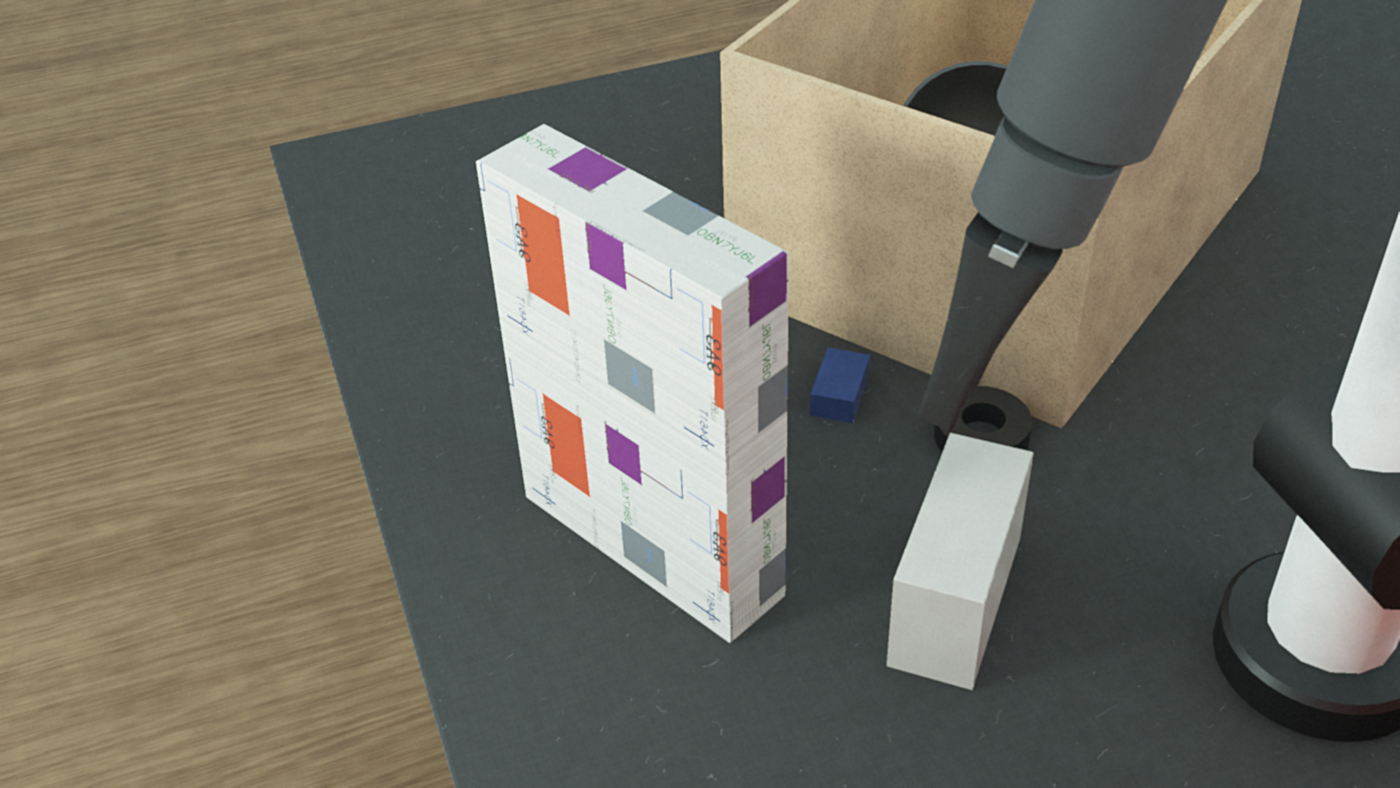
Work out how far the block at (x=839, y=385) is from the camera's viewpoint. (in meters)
Roughly 1.15 meters.
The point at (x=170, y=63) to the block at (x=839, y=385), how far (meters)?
Roughly 2.37 meters.
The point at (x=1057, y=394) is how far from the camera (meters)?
Roughly 1.12 meters.
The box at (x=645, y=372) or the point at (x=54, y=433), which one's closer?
The box at (x=645, y=372).
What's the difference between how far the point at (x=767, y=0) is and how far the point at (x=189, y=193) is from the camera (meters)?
Roughly 0.47 meters.
